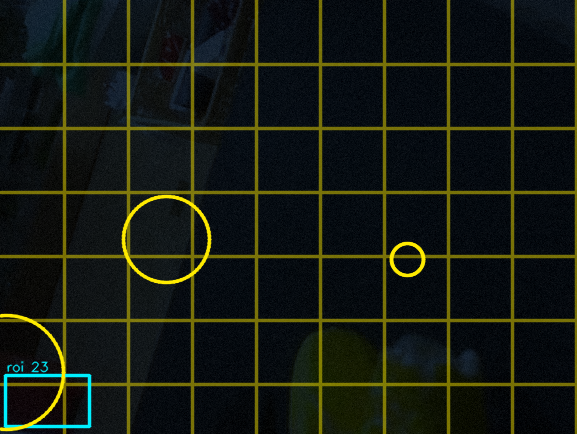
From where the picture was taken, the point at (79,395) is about 2.62 meters away.
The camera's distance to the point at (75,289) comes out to 2.85 meters.
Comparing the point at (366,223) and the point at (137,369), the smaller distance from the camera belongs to the point at (366,223).
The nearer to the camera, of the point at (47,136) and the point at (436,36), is the point at (436,36).
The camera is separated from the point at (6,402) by 2.57 meters.
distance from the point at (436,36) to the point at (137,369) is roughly 1.89 meters
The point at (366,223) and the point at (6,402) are 2.25 meters apart.
